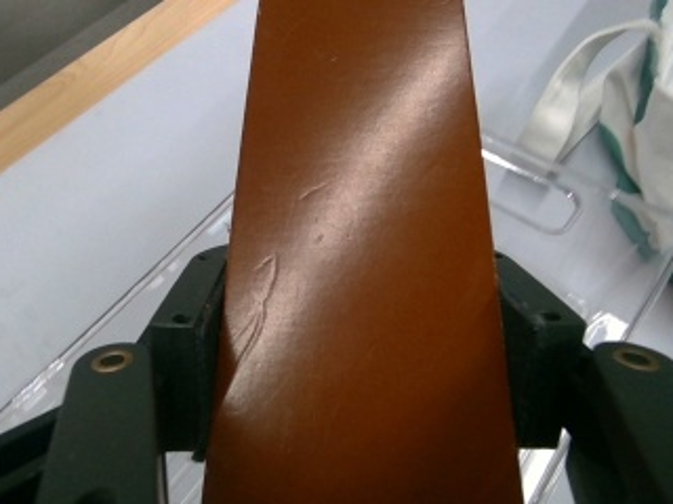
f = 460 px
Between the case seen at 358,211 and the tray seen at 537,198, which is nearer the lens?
the case
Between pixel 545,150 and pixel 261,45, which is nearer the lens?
pixel 261,45
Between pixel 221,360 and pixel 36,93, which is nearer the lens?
pixel 221,360
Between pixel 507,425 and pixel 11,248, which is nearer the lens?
pixel 507,425
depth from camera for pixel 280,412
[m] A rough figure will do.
0.07 m
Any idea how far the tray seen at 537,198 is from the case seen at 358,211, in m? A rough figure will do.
0.23 m
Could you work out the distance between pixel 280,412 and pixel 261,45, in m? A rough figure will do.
0.08 m
